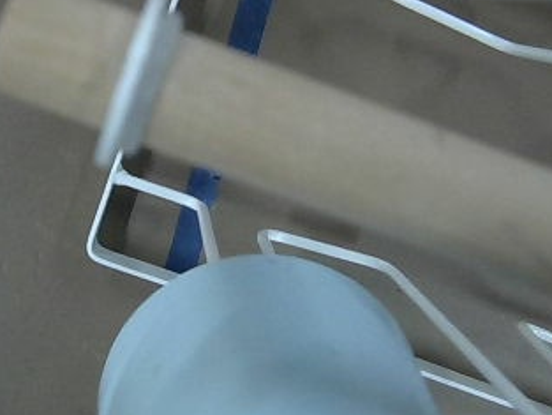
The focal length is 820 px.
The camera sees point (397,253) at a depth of 268 mm.
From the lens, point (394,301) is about 271 mm away.
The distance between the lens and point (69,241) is 256 mm.
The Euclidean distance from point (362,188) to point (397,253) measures 185 mm.
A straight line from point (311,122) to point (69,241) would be 185 mm long.
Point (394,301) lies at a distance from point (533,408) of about 59 mm.
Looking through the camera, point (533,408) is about 281 mm away.
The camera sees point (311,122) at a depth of 85 mm.
